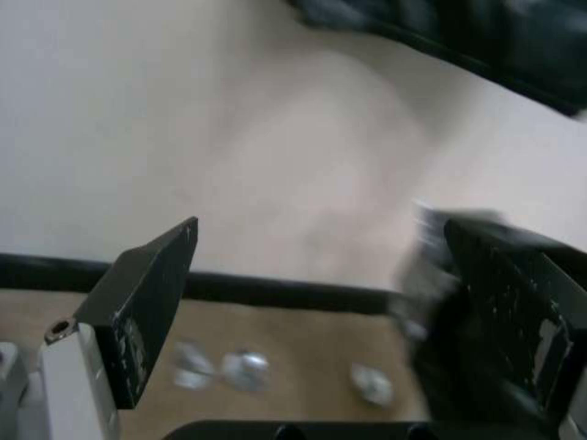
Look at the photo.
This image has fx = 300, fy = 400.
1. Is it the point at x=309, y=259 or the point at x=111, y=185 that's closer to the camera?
The point at x=111, y=185.
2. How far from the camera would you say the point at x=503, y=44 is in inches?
About 10.0 inches.
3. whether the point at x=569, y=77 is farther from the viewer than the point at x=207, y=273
No.
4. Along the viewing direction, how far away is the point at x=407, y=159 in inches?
About 15.9 inches.
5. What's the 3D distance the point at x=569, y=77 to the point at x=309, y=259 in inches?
About 13.4 inches.
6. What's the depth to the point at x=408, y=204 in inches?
About 17.7 inches.
